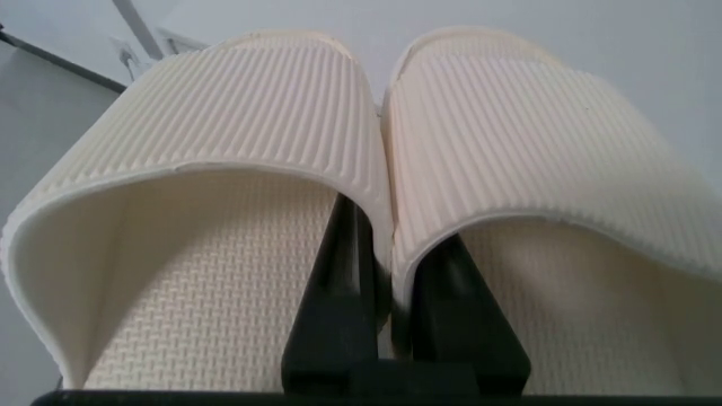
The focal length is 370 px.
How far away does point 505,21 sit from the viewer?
0.36 m

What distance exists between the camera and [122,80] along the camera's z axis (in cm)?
89.7

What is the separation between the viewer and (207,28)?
0.40 meters

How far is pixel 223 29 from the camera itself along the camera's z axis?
1.317 feet

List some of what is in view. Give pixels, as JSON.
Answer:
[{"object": "cream slippers", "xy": [248, 147]}]
